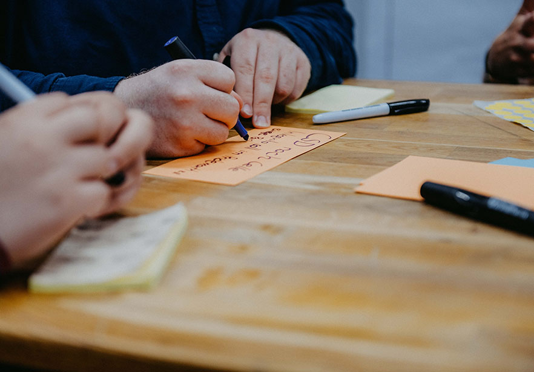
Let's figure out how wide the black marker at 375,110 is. About 1.2 cm
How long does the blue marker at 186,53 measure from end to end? About 12.0 cm
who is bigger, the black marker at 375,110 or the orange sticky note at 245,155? The orange sticky note
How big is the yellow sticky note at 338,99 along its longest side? About 13.1 cm
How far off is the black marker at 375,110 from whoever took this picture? About 76.9 cm
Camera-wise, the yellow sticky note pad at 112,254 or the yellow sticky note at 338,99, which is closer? The yellow sticky note pad
